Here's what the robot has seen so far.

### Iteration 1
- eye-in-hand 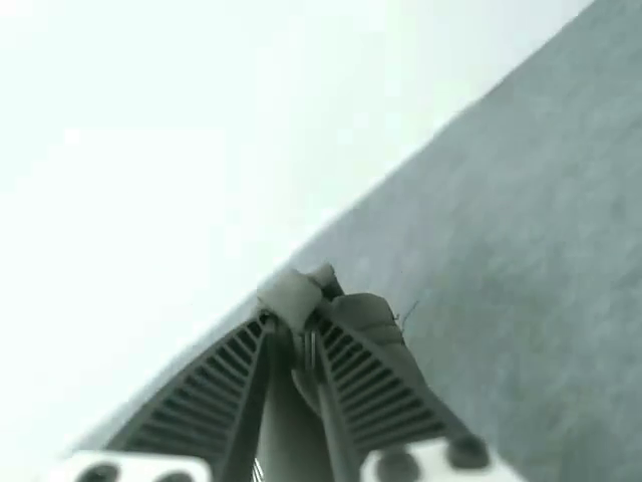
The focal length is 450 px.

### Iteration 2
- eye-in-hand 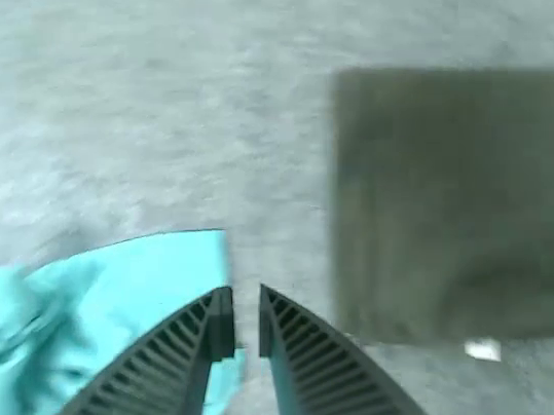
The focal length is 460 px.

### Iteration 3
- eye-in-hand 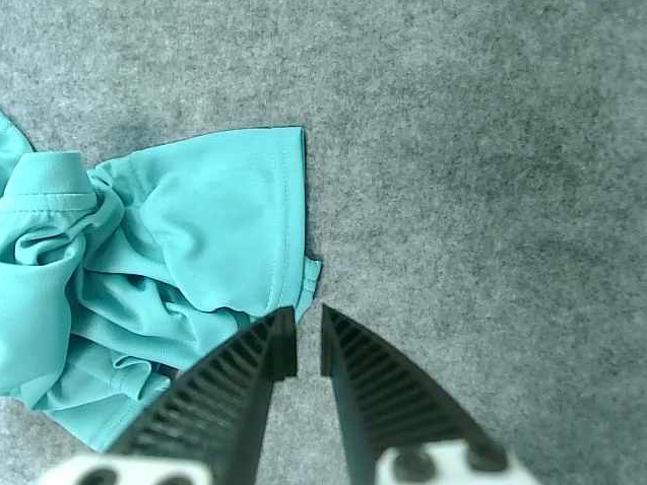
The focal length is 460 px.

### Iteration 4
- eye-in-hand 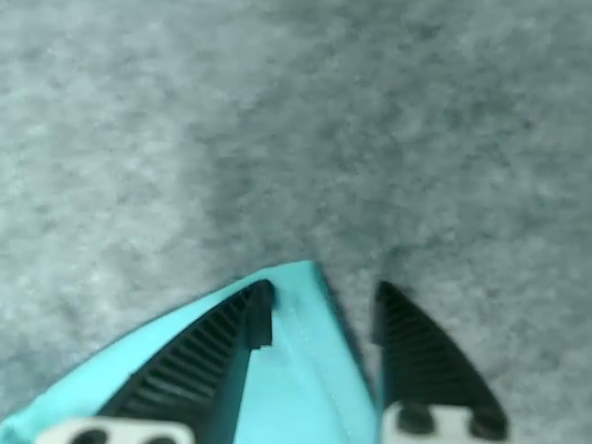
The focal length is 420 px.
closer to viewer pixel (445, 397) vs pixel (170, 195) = pixel (445, 397)
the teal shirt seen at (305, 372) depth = 12.5 centimetres
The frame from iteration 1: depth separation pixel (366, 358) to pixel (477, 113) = 40.4 centimetres
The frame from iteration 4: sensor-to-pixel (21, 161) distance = 11.4 centimetres
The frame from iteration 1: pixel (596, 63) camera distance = 47.1 centimetres
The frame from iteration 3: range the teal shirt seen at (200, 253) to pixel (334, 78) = 11.9 centimetres
